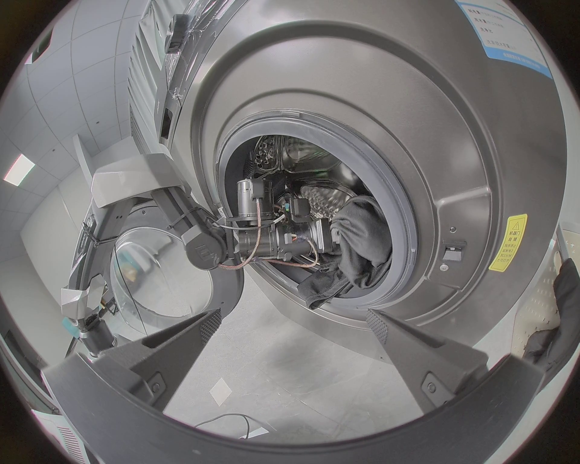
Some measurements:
[request] How far is the spot at x=317, y=173 beyond the spot at x=373, y=175 as seen from the camera? A rough figure will do.
[reply] about 0.36 metres
[request] How far is the spot at x=269, y=279 beyond the spot at x=312, y=120 as seen from the camera? A rough figure will do.
[reply] about 0.32 metres
[request] How far is the spot at x=285, y=249 beyond the spot at x=368, y=143 as seen from the camera? A rough figure will do.
[reply] about 0.13 metres
[request] Looking at this photo, what's the depth of the spot at x=205, y=359? A rough figure will do.
[reply] about 0.56 metres
[request] Checking: how far is the spot at x=373, y=175 from the spot at x=368, y=143? A rough figure will do.
[reply] about 0.02 metres
